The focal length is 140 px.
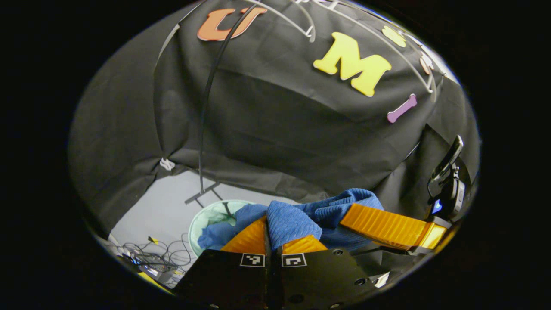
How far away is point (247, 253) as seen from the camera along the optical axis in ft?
0.21

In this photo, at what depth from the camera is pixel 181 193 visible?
2.254ft

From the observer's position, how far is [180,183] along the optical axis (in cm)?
73.5

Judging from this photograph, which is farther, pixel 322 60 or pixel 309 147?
pixel 309 147

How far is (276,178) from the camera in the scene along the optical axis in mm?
839

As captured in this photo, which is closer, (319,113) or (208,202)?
(319,113)

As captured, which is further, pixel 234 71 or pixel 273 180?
pixel 273 180

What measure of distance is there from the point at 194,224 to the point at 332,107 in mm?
731

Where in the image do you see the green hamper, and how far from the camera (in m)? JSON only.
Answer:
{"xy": [206, 217], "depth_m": 0.392}

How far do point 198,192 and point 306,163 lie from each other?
0.69 m

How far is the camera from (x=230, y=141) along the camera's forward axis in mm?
695

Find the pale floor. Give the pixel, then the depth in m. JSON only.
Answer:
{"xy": [172, 193], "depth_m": 0.658}

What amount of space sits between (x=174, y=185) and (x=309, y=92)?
967mm

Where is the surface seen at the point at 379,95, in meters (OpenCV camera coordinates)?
(0.496, -0.328, 0.441)

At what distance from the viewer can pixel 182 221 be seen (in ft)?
1.85

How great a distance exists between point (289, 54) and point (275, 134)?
1.368 ft

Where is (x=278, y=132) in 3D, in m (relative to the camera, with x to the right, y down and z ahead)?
(0.020, -0.130, 0.636)

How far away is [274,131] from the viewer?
63.3cm

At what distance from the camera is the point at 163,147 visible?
0.65m
